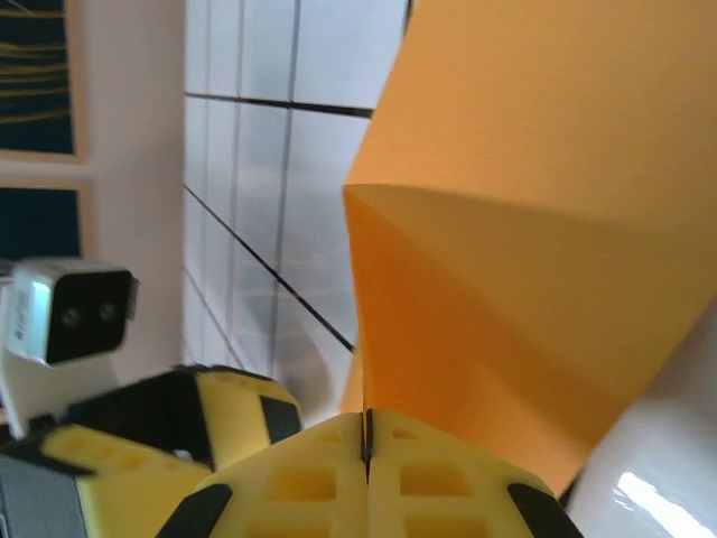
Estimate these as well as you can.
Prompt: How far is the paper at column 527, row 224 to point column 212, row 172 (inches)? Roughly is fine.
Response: 14 inches

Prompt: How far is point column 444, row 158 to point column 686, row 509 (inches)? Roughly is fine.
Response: 4 inches

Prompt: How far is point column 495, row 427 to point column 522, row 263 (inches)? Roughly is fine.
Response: 2 inches

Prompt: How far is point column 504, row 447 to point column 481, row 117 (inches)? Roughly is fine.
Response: 4 inches

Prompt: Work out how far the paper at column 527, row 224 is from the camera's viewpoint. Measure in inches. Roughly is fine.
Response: 4 inches

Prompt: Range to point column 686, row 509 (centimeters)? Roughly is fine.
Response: 9 centimeters

